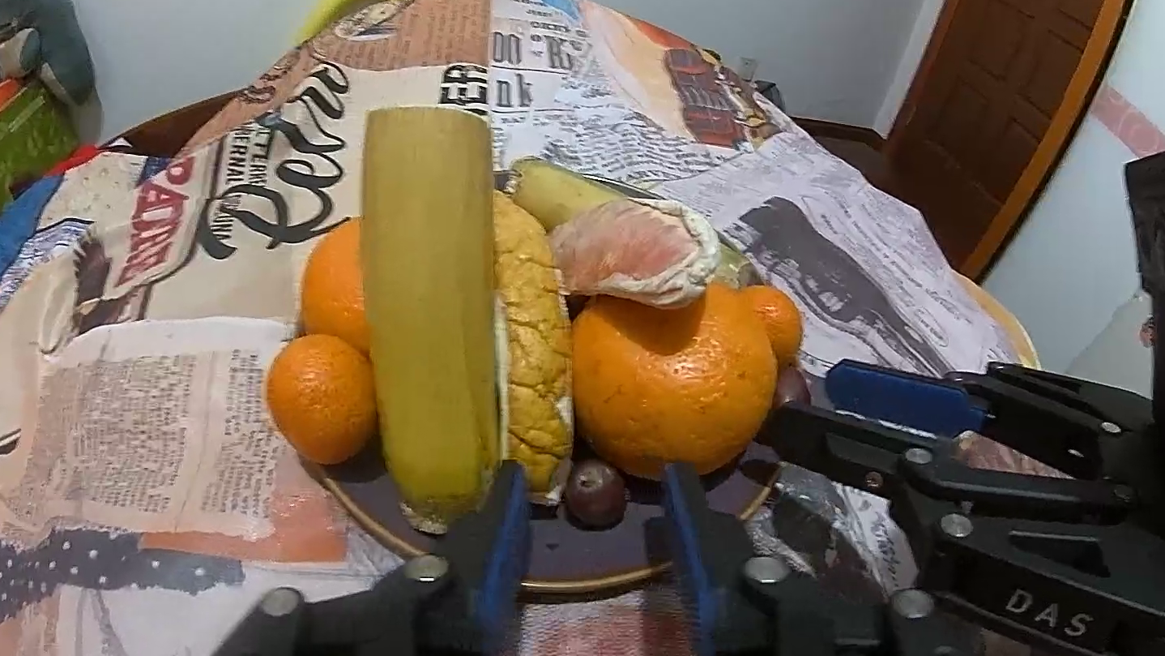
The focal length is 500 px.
- Give me the width of the dark red grape located at (595, 486), please.
(A) 0.3 inches (B) 0.7 inches
- B
- What depth would a depth sensor at the camera report for the dark plate located at (573, 563)?
(A) 7.4 inches (B) 5.2 inches
- B
